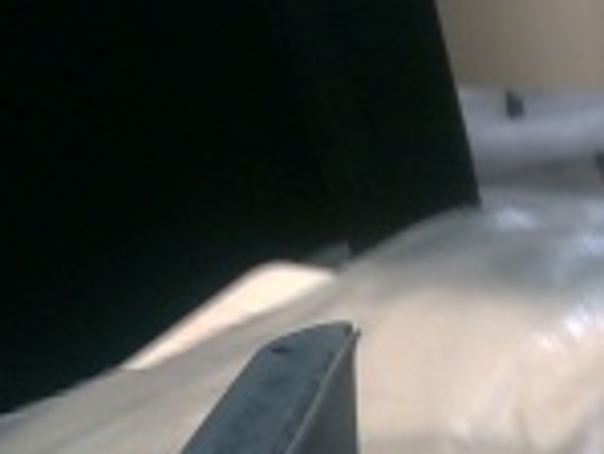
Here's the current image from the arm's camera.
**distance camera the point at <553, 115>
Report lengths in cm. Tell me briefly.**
The point at <553, 115> is at a depth of 259.6 centimeters.

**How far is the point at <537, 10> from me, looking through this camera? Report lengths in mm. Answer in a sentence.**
From where the picture was taken, the point at <537, 10> is about 1757 millimeters away.

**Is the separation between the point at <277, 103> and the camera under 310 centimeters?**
Yes.

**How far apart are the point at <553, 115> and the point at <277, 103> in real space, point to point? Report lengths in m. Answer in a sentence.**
The direct distance between the point at <553, 115> and the point at <277, 103> works out to 1.527 meters.

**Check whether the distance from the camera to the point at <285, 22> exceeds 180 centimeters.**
No.

